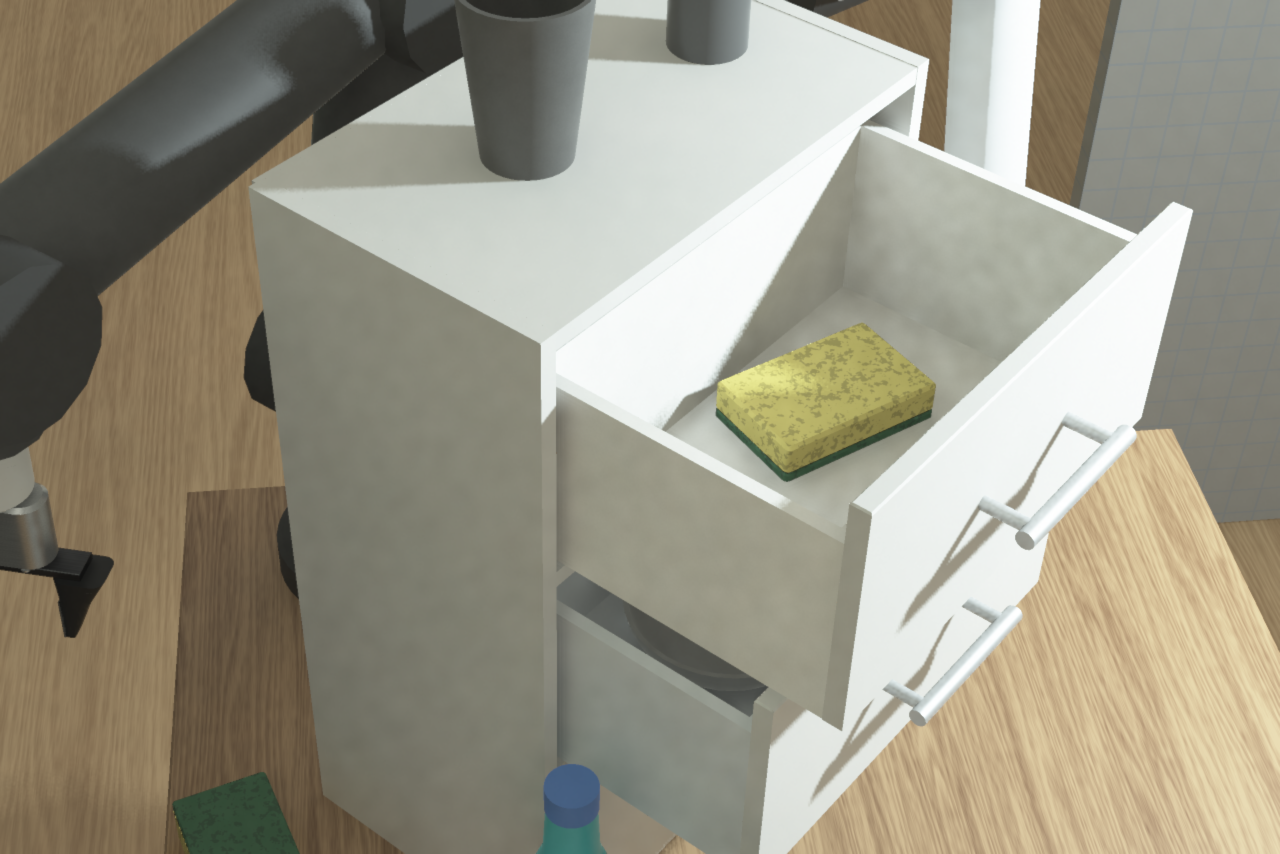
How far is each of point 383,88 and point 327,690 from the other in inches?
14.87

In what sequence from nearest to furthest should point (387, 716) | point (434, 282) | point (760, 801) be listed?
point (434, 282), point (760, 801), point (387, 716)

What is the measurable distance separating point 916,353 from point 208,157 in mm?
423

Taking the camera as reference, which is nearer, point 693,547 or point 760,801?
point 693,547

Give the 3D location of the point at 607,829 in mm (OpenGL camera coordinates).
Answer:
(-20, -244, -1230)

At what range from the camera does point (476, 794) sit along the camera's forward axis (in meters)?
1.219

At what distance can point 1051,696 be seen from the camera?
4.729ft

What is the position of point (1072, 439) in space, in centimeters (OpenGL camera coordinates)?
(22.9, -0.7, -107.3)

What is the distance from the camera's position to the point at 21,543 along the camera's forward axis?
1143 millimetres

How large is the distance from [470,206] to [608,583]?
8.09 inches

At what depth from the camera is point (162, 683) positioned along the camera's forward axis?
2.600m

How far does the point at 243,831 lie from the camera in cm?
129.1

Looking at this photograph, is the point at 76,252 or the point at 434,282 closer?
the point at 434,282

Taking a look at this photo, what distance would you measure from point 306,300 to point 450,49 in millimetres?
264

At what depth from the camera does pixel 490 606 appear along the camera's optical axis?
109.6 cm

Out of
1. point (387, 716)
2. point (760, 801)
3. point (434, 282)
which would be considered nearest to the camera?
point (434, 282)

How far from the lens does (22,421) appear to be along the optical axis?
1056 millimetres

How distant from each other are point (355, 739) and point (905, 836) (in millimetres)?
369

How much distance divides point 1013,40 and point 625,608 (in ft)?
1.461

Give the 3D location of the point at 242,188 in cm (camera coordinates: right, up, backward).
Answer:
(-67.3, 40.4, -343.3)

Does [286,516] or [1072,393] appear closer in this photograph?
[1072,393]

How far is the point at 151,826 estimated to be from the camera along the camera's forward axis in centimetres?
243.0

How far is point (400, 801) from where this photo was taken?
128.9 centimetres
